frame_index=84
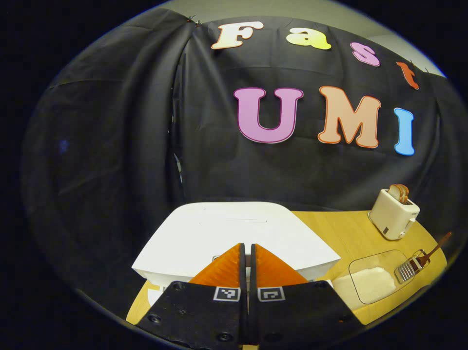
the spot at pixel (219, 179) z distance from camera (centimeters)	72.2
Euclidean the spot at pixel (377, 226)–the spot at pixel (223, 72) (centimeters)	106.3
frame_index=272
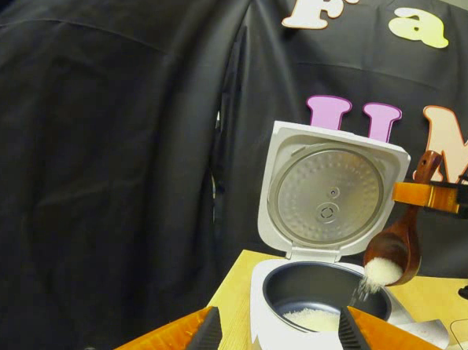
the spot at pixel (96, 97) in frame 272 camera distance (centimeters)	43.1
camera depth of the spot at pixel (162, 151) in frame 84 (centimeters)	62.2
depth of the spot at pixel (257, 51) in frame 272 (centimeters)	78.5
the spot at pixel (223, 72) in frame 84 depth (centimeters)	60.0
